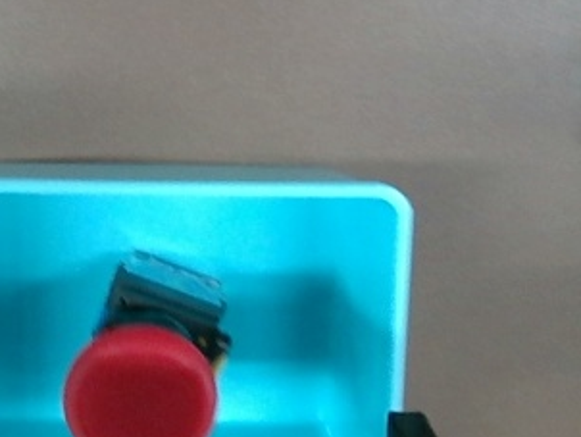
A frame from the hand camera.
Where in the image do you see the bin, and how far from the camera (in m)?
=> x=116, y=189, 0.18 m
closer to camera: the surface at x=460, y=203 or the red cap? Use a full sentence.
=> Between the red cap and the surface at x=460, y=203, the nearer to the camera turns out to be the red cap.
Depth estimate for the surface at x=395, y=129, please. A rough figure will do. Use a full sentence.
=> From the viewpoint of this photo, the surface at x=395, y=129 is 0.26 m away.
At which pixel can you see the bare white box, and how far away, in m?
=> I can't spot any bare white box.
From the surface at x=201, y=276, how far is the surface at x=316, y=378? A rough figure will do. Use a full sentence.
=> The Euclidean distance from the surface at x=201, y=276 to the surface at x=316, y=378 measures 0.06 m.
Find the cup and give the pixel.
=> I don't see the cup anywhere in the frame.
